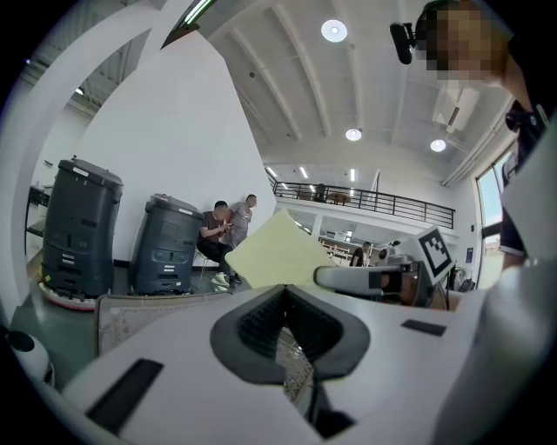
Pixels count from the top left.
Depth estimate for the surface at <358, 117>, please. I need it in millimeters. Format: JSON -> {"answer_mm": 3891}
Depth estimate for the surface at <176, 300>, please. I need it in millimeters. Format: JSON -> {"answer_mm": 418}
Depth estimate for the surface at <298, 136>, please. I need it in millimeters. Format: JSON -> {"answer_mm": 5985}
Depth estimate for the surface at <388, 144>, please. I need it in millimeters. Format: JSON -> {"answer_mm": 4436}
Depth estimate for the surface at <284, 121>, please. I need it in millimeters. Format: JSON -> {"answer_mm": 5366}
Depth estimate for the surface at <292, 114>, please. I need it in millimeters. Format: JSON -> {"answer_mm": 5004}
